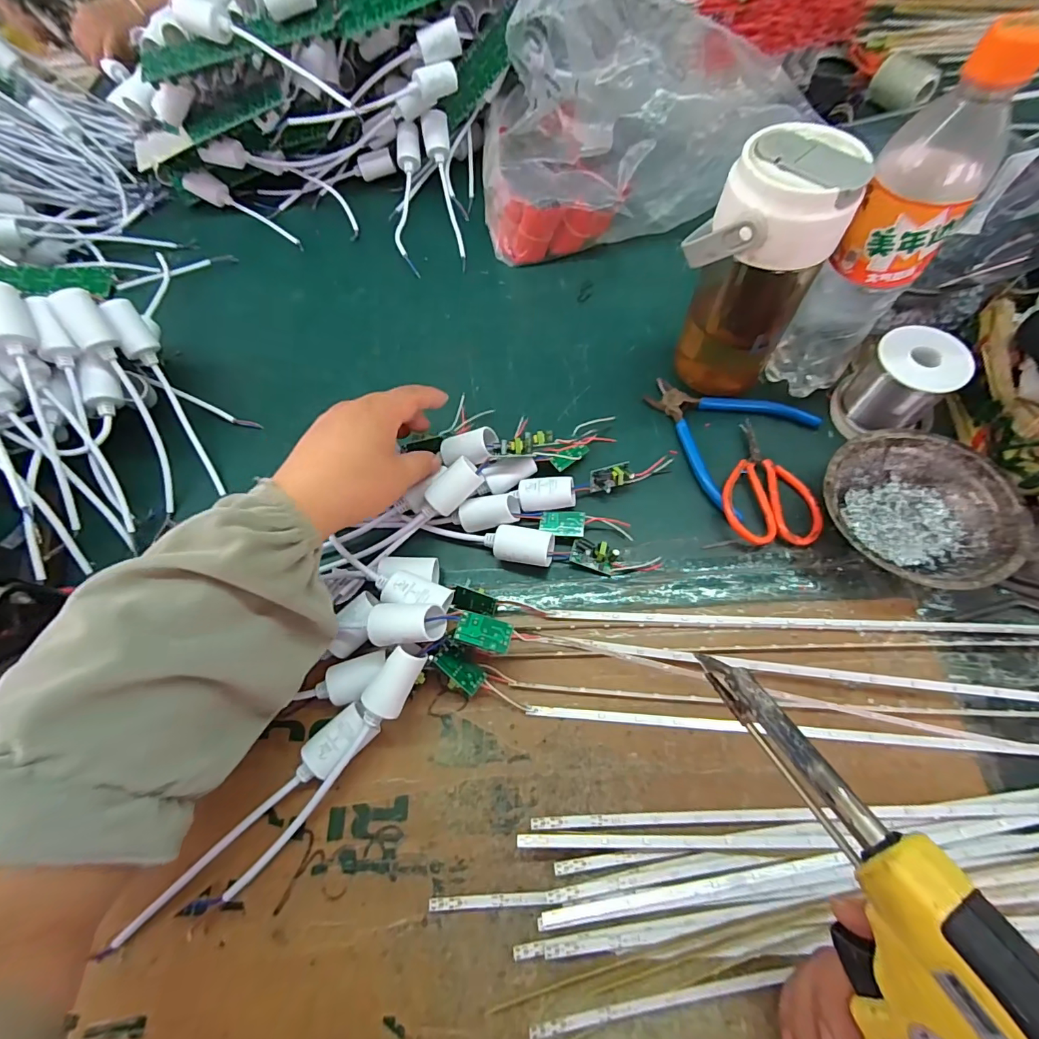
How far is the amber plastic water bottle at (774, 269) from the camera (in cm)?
36.2
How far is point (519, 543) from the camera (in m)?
0.351
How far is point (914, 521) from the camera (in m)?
0.329
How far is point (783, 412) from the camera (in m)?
0.411
